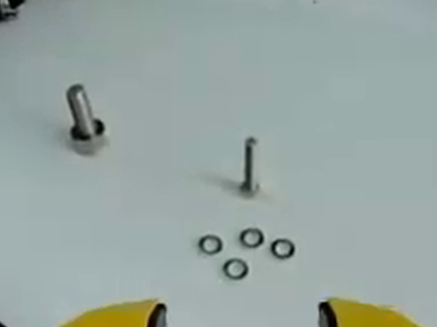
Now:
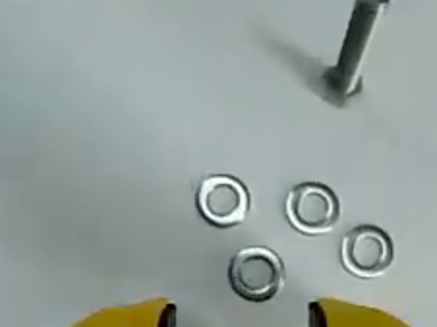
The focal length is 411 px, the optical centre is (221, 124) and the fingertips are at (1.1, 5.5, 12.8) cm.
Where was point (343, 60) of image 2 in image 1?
[248, 177]
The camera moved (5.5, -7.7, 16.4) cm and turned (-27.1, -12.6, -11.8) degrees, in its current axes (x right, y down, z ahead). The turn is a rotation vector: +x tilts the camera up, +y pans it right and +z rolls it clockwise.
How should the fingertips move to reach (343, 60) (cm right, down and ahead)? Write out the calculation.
Match in image 1: (248, 177)
Lens distortion: small
Corrected for the turn = (248, 177) rotated by (27.1, 12.6, 11.8) degrees = (355, -10)
Shift in y = -10 - 60 = -70 px
Pixels from centre = -10 - 124 = -134 px
Depth = (focal length · move down - pixels from centre · move ahead) / shift = (411 · (-7.7) - (-134) · 16.4) / (-70) = (-3164.7 - (-2197.6)) / (-70) = -967.1 / (-70) = 13.8 cm
Right of the camera ≈ 4.2 cm
Down from the camera ≈ -2.2 cm
From the fingertips = (right, down, depth) - fingertips = (4.2, -2.2, 13.8) - (1.1, 5.5, 12.8) = (3.1, -7.7, 1.0) cm
Between the fingers? no
